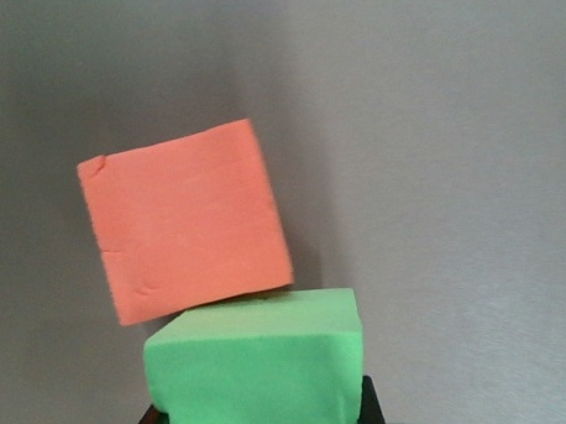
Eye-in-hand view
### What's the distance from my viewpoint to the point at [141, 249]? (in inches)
roughly 6.3 inches

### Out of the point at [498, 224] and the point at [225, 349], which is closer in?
the point at [225, 349]

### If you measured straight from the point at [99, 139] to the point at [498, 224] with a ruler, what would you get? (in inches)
roughly 7.5 inches

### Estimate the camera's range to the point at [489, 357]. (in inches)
roughly 8.2 inches

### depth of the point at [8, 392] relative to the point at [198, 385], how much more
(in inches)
roughly 4.6 inches

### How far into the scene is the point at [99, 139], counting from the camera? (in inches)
roughly 9.2 inches

